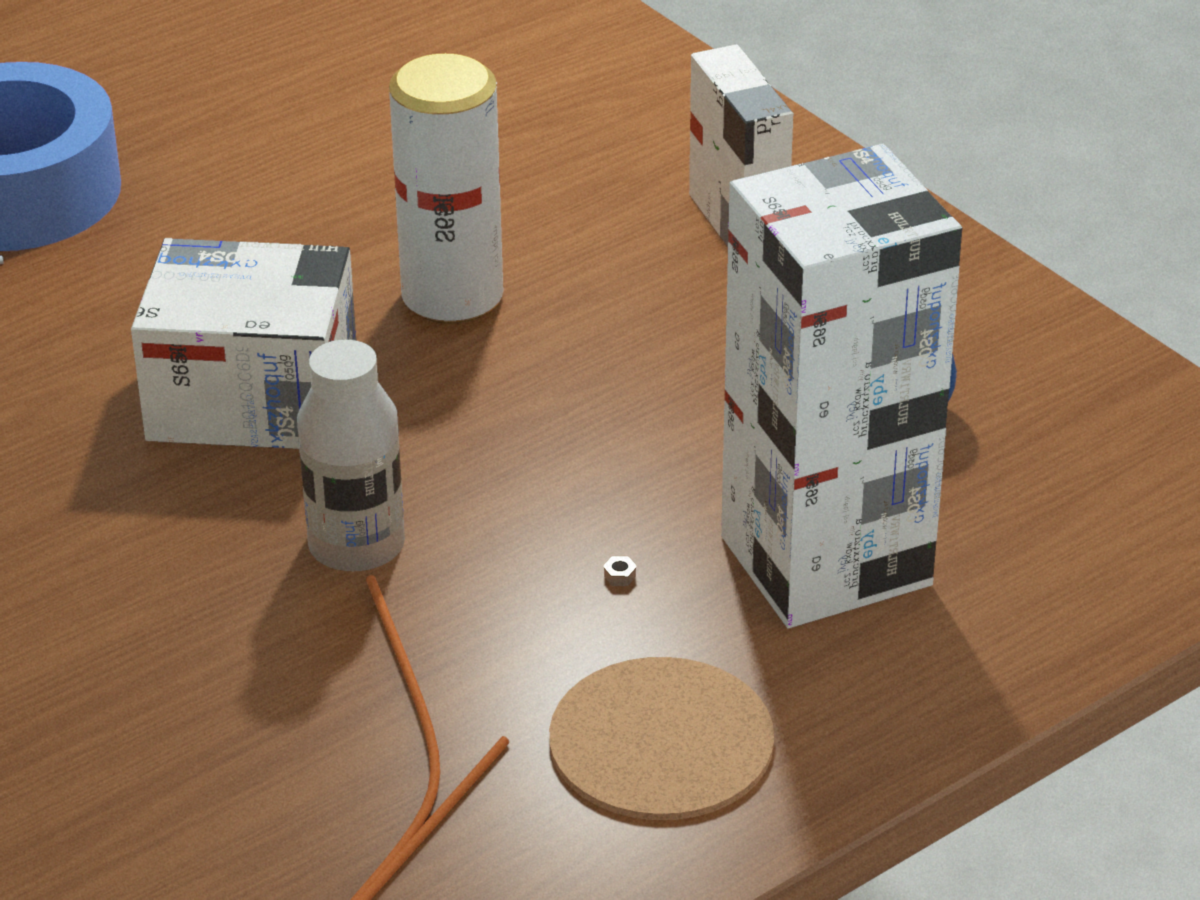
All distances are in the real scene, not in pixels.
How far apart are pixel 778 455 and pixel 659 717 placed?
0.413 ft

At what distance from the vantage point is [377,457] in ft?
4.42

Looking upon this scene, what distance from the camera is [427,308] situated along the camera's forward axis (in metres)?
1.53

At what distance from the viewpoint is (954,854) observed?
2.16 metres

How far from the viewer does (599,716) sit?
1299mm

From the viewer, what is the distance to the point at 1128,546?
139.2 cm

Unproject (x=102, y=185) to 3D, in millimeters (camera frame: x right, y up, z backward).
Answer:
(-268, 143, -1604)

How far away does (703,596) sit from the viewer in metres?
1.37

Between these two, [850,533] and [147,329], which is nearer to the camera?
[850,533]

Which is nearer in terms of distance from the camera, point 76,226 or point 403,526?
point 403,526

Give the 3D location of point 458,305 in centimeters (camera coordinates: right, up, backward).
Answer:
(-7.2, 7.4, -152.3)

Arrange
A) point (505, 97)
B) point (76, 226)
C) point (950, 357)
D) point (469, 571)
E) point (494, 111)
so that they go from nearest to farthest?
1. point (950, 357)
2. point (469, 571)
3. point (494, 111)
4. point (76, 226)
5. point (505, 97)

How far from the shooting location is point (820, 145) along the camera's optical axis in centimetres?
166.5

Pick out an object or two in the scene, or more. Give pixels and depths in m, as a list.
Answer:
- can (447, 187): 1.478 m
- box (836, 380): 1.269 m

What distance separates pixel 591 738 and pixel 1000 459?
10.99 inches

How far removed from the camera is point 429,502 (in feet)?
4.66

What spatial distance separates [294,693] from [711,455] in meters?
0.25

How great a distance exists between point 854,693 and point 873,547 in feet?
0.23
